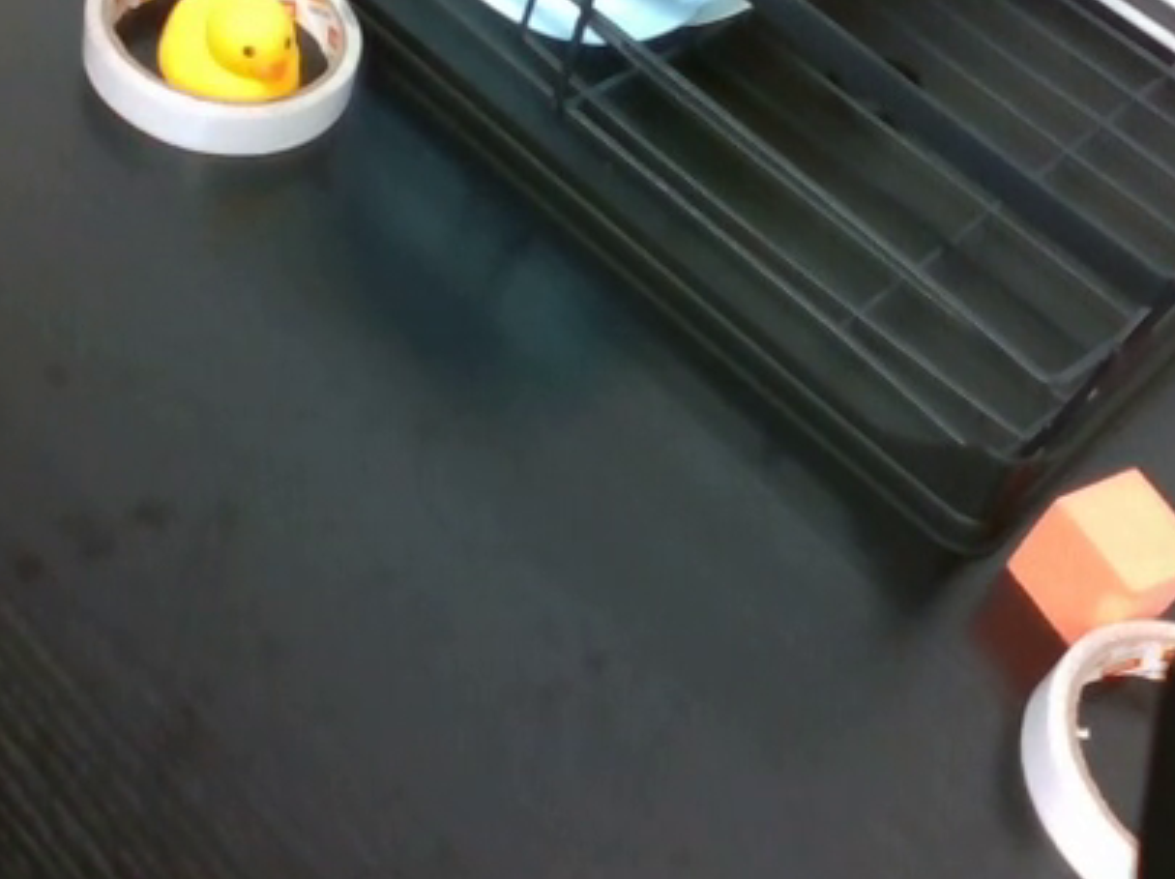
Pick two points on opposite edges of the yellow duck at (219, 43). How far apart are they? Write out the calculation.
Actual span: about 4.5 cm
Opposite edges: (161, 40), (297, 49)
Apparent span = sqrt((297 - 161)^2 + (49 - 40)^2) = 136 px
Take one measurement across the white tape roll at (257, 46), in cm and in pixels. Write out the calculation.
Actual span: about 9.1 cm
Opposite edges: (85, 46), (361, 46)
Apparent span = 361 - 85 = 276 px
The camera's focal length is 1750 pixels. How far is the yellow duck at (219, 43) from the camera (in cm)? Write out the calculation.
Depth = focal length * actual span / apparent span = 1750 * 4.5 / 136 = 57.9 cm
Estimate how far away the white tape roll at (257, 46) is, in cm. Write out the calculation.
Depth = focal length * actual span / apparent span = 1750 * 9.1 / 276 = 57.7 cm
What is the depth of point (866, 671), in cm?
51.1
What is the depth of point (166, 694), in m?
0.450
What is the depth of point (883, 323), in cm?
60.4
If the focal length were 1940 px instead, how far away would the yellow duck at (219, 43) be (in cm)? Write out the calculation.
Depth = focal length * actual span / apparent span = 1940 * 4.5 / 136 = 64.2 cm
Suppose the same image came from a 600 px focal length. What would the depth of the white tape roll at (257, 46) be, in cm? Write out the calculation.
Depth = focal length * actual span / apparent span = 600 * 9.1 / 276 = 19.8 cm
